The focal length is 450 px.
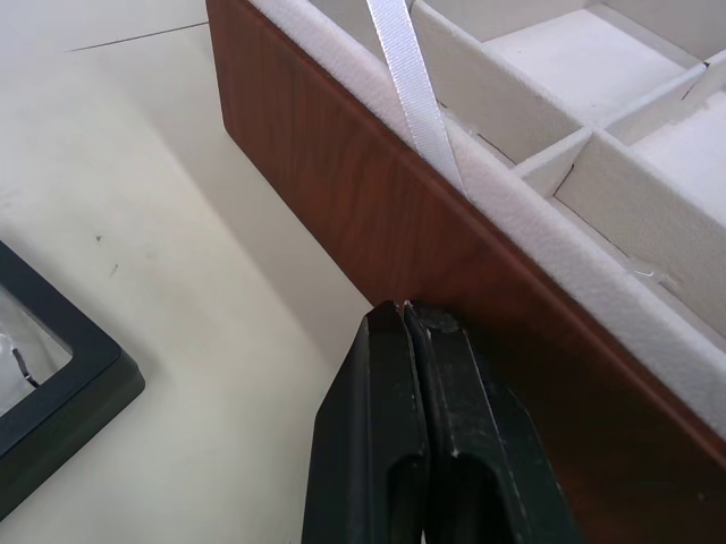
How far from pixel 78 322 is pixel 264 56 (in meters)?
0.073

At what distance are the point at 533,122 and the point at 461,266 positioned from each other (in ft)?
0.262

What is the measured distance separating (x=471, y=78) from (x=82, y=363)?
137mm

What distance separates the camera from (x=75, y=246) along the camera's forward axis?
0.395 feet

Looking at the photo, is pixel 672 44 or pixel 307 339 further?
pixel 672 44

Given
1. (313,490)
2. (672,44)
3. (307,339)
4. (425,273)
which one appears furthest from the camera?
(672,44)

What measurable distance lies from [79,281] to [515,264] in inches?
4.19

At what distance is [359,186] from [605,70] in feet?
0.566

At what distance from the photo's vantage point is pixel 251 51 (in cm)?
11.1

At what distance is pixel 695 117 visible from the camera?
7.62 inches

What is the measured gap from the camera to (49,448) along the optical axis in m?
0.086

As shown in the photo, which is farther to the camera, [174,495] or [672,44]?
[672,44]

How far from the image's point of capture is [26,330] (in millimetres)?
105

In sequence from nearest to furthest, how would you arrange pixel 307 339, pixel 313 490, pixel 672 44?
1. pixel 313 490
2. pixel 307 339
3. pixel 672 44

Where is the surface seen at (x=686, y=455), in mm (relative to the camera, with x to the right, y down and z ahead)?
(45, 25, 60)

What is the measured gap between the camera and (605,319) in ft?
0.209

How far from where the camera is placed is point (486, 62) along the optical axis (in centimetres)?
14.1

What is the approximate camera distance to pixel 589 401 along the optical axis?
6.9 cm

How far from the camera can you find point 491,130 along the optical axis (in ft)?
0.498

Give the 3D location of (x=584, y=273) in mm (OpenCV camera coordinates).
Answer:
(32, 1, 64)

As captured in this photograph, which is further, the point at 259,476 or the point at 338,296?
the point at 338,296

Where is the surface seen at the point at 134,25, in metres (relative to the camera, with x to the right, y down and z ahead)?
(-0.093, -0.100, 0.182)

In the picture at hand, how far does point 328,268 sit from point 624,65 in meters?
0.182
